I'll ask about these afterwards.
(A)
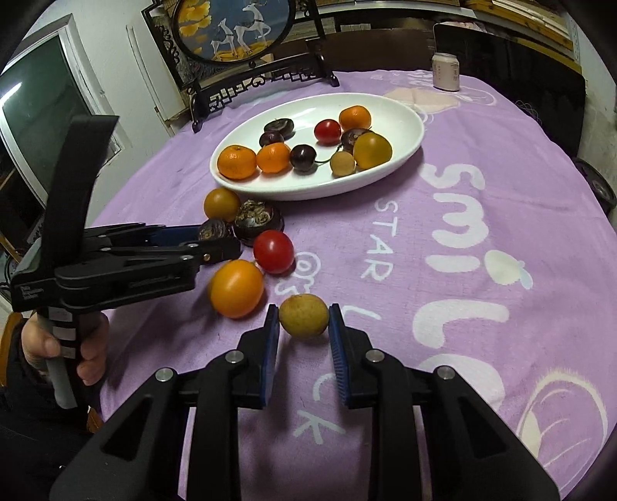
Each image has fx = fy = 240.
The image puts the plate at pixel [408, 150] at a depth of 178 millimetres.
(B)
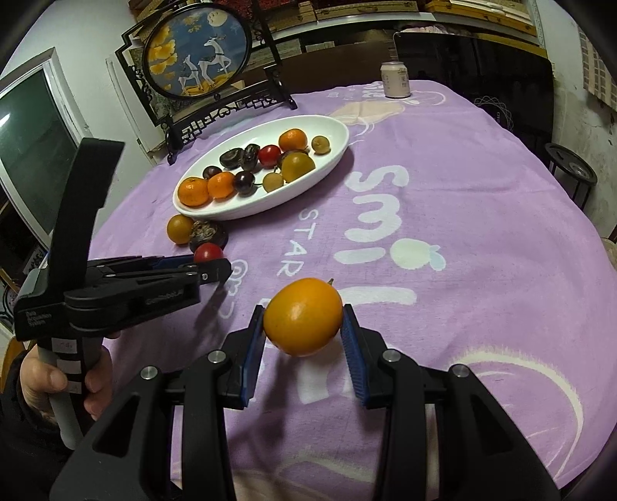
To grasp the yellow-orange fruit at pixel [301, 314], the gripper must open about 39 millimetres.
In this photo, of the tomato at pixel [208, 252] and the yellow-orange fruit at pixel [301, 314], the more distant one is the tomato.
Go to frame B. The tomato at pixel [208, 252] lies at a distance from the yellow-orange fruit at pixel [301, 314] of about 129 millimetres.
